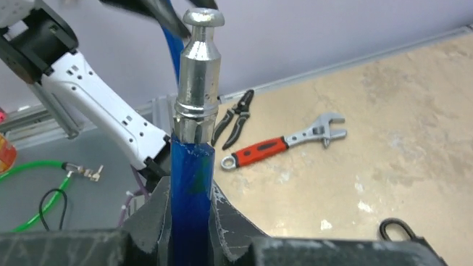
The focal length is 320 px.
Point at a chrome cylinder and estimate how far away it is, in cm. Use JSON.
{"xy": [201, 58], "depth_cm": 7.5}
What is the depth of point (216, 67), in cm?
7.9
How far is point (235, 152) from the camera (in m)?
0.620
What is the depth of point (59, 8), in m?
0.609
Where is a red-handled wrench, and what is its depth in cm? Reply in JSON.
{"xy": [254, 153], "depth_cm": 60.6}
